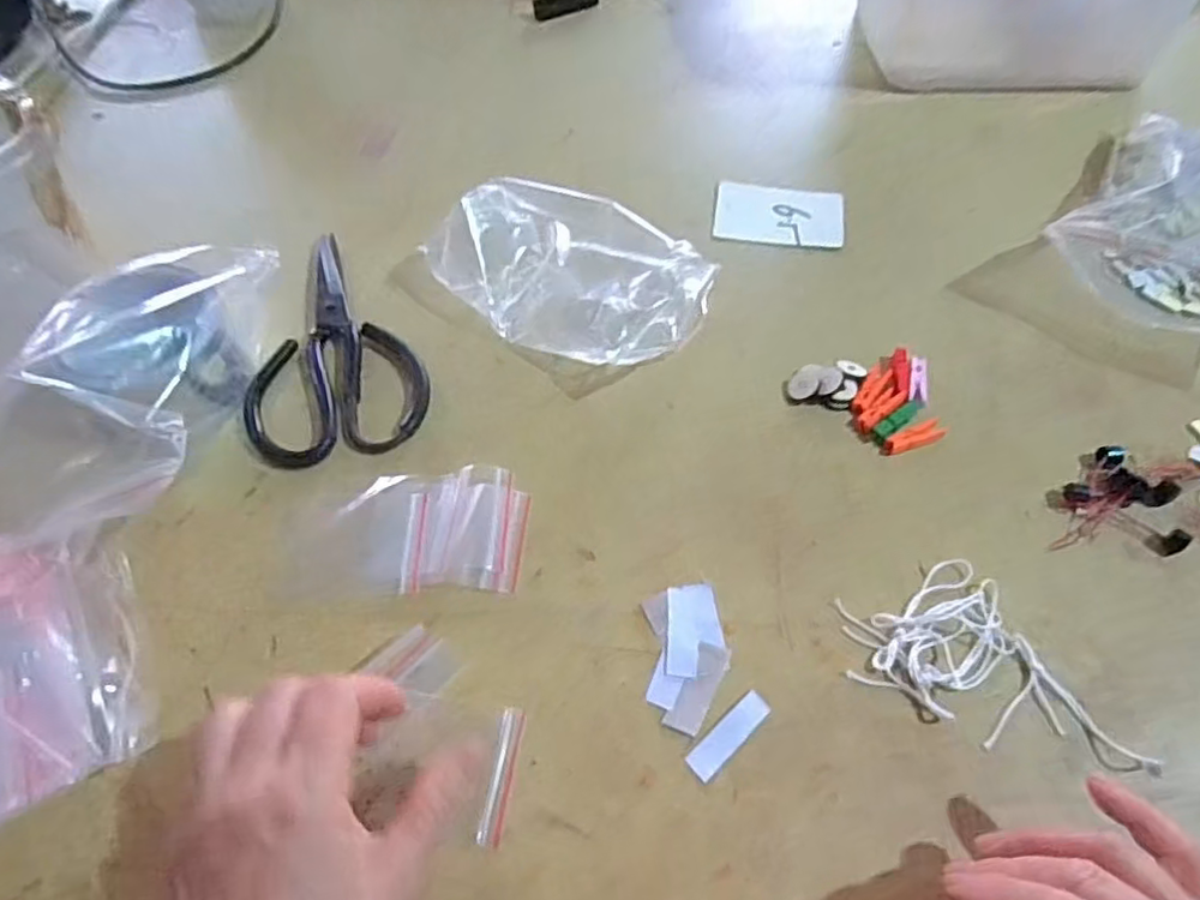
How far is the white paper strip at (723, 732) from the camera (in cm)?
35.3
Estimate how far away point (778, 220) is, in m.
0.537
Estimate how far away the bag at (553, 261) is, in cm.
47.5
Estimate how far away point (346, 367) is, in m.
0.460
